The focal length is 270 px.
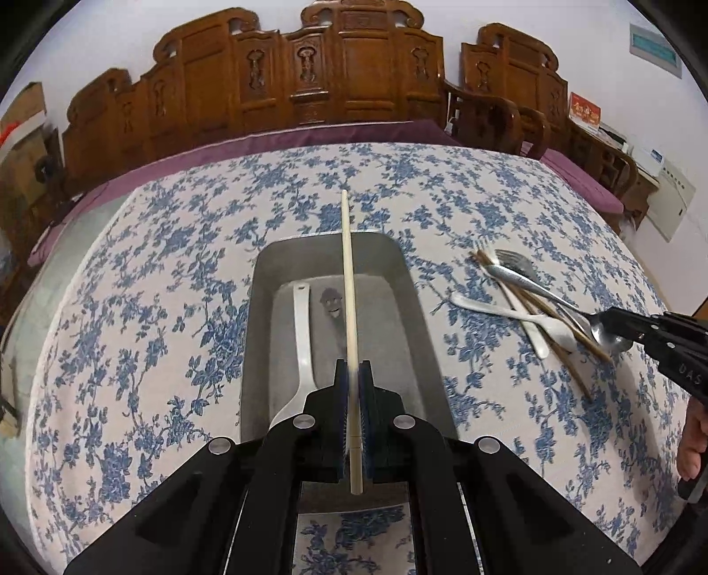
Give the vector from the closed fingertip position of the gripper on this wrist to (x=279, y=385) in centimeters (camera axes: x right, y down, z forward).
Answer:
(-5.8, 3.2, 7.2)

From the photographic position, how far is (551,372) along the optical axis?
203 millimetres

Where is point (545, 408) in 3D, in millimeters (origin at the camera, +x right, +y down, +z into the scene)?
(169, 95, 183)

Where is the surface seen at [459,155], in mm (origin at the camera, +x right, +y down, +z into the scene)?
(229, -315, 497)

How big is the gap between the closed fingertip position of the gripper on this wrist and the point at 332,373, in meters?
0.084

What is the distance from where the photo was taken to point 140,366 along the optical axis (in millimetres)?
206

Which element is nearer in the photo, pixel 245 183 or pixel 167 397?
pixel 167 397

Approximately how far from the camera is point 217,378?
20.6 cm

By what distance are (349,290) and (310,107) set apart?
1.124 meters

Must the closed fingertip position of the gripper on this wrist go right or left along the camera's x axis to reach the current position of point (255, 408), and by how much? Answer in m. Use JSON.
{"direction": "left", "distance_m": 0.065}

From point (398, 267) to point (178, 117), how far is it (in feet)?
4.260

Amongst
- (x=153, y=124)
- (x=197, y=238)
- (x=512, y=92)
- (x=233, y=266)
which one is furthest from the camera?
(x=512, y=92)

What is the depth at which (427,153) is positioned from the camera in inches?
19.36

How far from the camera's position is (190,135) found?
0.896 metres

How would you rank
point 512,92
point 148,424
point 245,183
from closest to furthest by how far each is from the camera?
point 148,424, point 245,183, point 512,92

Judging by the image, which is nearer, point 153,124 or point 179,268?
point 179,268

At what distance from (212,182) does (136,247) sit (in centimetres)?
18.8

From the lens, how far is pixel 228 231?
1.078 ft

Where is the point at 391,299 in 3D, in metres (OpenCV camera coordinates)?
(0.035, -0.002, 0.255)

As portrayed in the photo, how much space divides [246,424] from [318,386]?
7.1cm

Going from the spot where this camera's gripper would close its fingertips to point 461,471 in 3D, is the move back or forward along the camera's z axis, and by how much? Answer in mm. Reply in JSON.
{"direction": "back", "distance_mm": 68}

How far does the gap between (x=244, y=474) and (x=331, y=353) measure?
159 mm

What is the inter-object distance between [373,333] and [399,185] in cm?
27.1

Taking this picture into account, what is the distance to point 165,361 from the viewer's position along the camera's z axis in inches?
8.36

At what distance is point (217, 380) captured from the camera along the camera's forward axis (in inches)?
8.08

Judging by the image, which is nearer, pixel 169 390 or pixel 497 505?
pixel 497 505

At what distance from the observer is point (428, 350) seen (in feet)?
0.586
